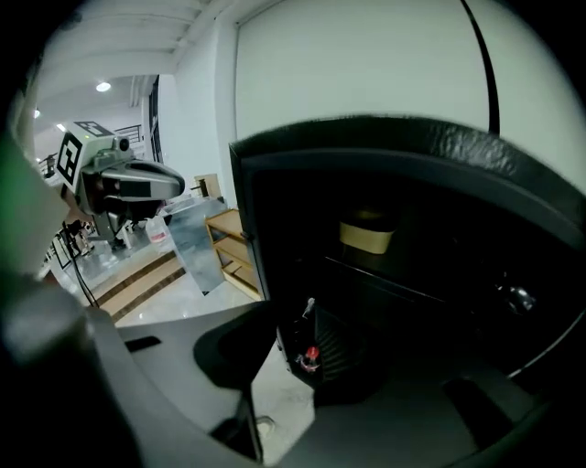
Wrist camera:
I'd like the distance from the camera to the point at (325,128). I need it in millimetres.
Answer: Roughly 71 mm.
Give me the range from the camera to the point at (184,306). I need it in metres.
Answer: Roughly 1.032 m.
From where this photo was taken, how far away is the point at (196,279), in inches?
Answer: Roughly 42.2 in.
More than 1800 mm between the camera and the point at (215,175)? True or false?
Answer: False.
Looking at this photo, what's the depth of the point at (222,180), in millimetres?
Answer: Roughly 1108 mm.
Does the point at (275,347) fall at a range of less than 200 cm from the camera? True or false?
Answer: True.
